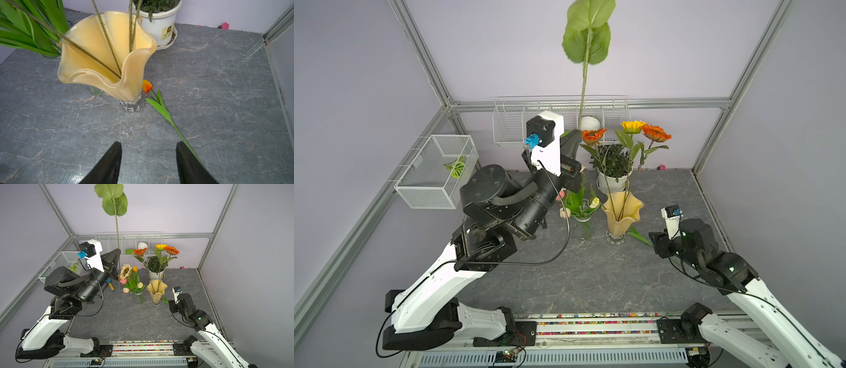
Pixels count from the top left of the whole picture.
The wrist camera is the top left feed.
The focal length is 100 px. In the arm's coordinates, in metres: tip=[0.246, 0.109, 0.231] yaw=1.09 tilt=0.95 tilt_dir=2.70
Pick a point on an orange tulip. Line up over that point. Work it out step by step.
Orange tulip: at (147, 85)
Where the gripper would land: (151, 147)
Gap right in the picture ≈ -0.014 m
Gap up in the picture ≈ 0.169 m
Picture right, in the arm's axes = (cos(yaw), sin(yaw)) = (cos(1.09), sin(1.09)) = (0.462, 0.887)
Picture up, in the arm's axes = (-sin(yaw), cos(yaw)) = (-0.887, 0.462)
Move = gap right × picture right + gap up × picture up = -0.014 × (0.462, 0.887) + 0.169 × (-0.887, 0.462) = (-0.156, 0.066) m
Target = tip + move = (0.246, 0.109) + (-0.156, 0.066) = (0.090, 0.175) m
Length of the move = √((-0.156)² + 0.066²) = 0.169 m
Lined up already (within 0.02 m)? 0.169 ≥ 0.02, so no
